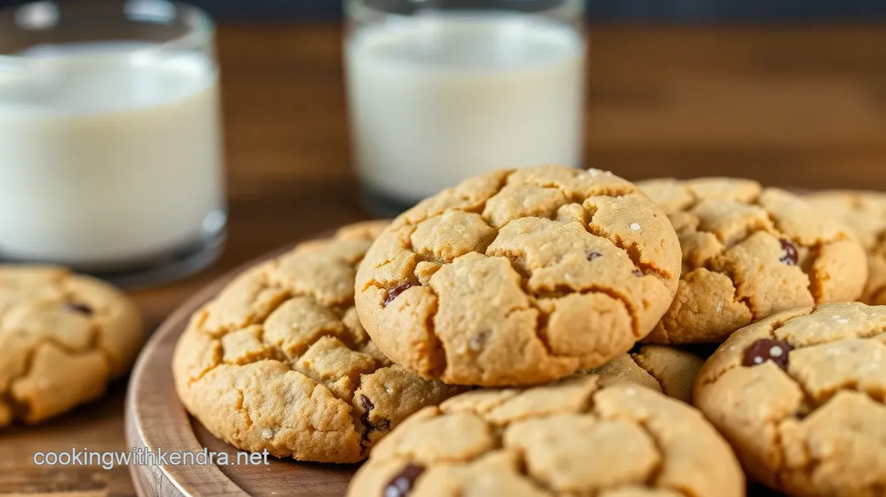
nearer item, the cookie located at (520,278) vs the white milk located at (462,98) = the cookie
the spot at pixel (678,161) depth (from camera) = 60.2 centimeters
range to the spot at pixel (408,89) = 52.9 centimeters
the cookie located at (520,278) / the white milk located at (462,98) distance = 19.9 centimeters
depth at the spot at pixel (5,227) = 49.6 centimeters
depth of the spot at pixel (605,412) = 31.4 centimeters
